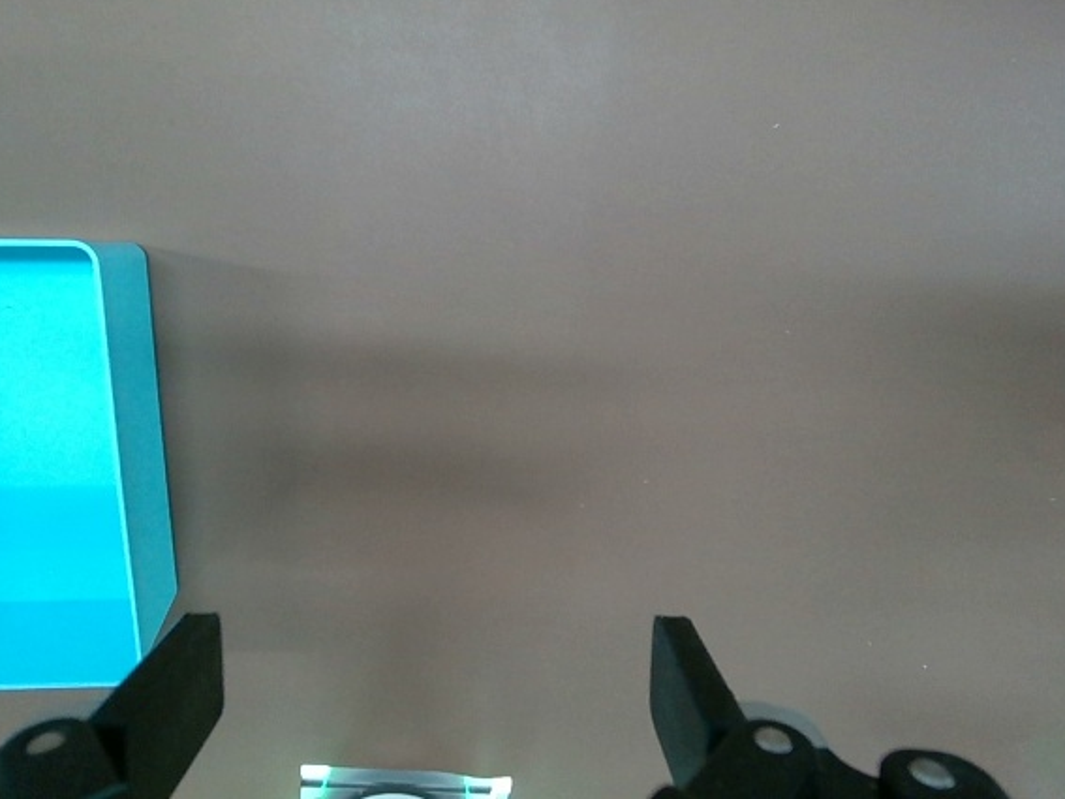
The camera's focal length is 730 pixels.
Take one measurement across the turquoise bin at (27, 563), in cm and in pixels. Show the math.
Actual size ≈ 33.1 cm
Opposite edges: (28, 241), (28, 687)
Size in the image = 687 - 241 = 446 px
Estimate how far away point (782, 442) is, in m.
0.626
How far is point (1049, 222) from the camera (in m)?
0.596
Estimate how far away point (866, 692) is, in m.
0.693
